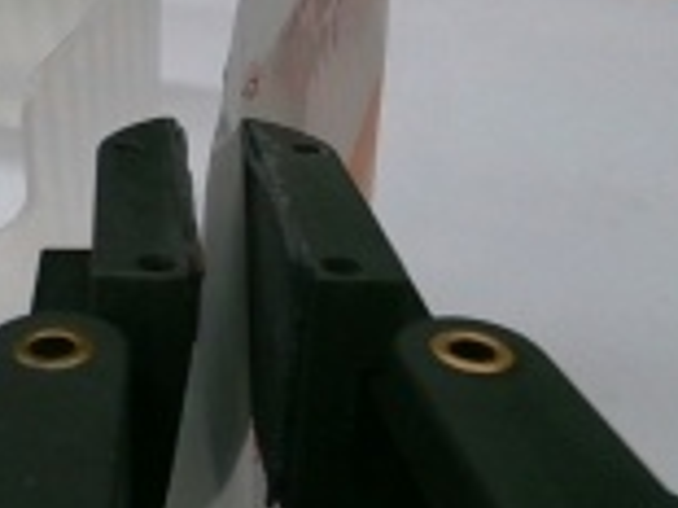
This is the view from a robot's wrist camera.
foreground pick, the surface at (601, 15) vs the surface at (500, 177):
The surface at (500, 177)
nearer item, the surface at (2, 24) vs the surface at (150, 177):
The surface at (150, 177)
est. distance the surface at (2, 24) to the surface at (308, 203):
321 mm
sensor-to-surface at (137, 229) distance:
83 mm
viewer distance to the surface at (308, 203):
88 mm
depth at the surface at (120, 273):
76 mm
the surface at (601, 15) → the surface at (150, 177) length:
409 mm
